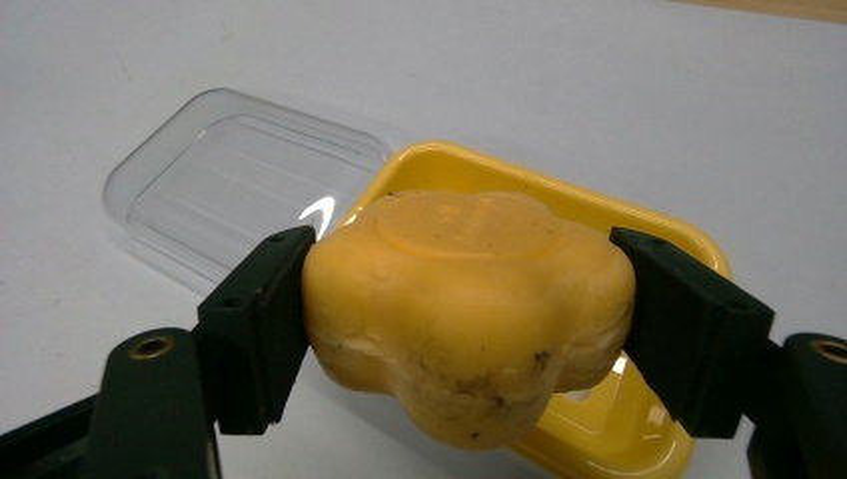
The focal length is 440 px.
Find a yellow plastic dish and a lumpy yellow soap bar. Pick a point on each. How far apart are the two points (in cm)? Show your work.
Yellow plastic dish: at (608, 434), depth ≈ 14.1 cm
Lumpy yellow soap bar: at (468, 294), depth ≈ 6.6 cm
Difference across the image ≈ 7.7 cm
Depth difference = 14.1 − 6.6 = 7.5 cm
Distance = √(difference across the image² + depth difference²) = √(7.7² + 7.5²) = 10.7 cm
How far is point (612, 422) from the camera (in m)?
0.144
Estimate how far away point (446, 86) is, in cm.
25.1
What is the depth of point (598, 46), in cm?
25.5
